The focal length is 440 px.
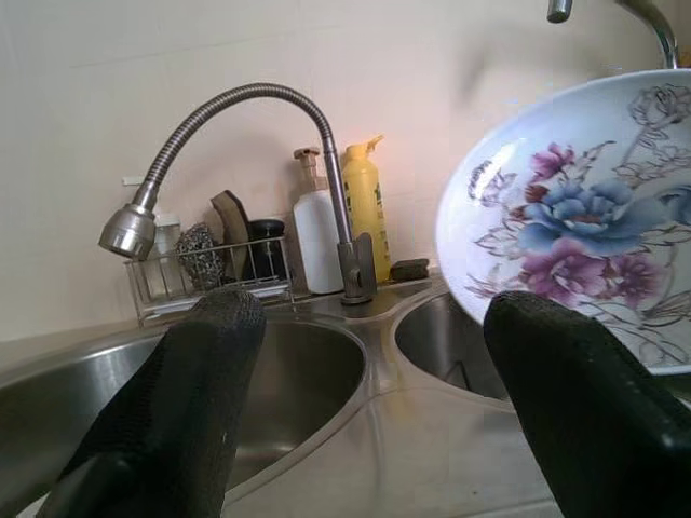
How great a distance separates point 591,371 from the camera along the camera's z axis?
0.217 ft

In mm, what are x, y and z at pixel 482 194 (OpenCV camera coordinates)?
(81, -38, 268)

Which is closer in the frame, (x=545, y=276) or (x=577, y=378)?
(x=577, y=378)

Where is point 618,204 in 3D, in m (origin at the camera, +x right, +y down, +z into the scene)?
(0.153, -0.030, 0.248)

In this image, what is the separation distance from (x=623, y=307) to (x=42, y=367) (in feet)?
1.753

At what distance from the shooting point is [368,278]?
49.2 centimetres

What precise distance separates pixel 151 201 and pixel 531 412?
1.230 ft

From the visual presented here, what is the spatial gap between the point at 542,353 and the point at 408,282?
0.513 metres

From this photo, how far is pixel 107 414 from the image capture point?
61 millimetres

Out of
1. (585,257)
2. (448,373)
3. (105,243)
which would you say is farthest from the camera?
(448,373)

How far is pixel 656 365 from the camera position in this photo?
198 millimetres

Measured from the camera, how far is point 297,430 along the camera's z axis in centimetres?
51.7

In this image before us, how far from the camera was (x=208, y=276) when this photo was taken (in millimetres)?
568

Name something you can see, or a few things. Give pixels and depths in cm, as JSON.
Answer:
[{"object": "plate", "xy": [583, 236], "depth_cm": 25.4}]

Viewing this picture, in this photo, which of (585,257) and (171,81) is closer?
(585,257)

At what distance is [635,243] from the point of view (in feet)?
0.780

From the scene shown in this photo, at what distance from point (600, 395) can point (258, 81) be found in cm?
62.5

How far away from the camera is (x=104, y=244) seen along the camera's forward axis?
0.360m
